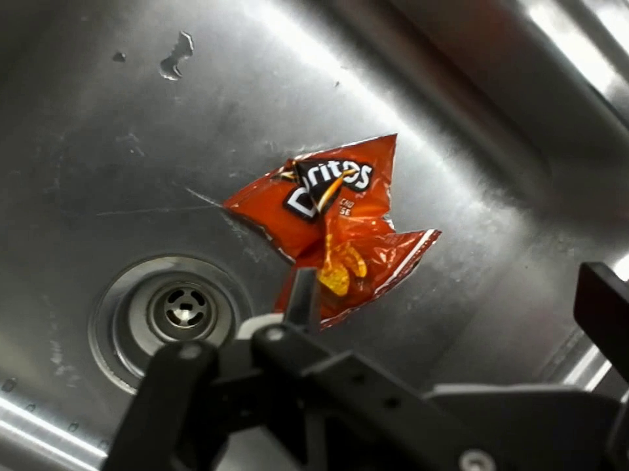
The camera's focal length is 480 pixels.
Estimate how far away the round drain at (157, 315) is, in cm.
35.0
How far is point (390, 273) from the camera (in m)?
0.308
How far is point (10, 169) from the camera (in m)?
0.319
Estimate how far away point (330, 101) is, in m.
0.351
